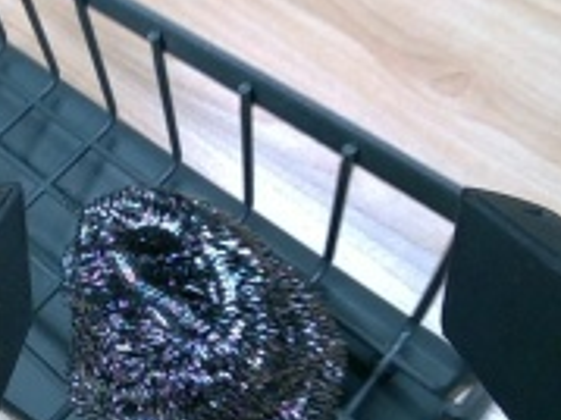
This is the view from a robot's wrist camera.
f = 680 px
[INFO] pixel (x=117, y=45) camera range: 0.28 m.
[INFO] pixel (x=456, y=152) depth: 0.26 m.
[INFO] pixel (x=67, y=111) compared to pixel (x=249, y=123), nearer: Pixel (x=249, y=123).
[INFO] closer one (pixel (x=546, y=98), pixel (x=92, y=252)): Pixel (x=92, y=252).
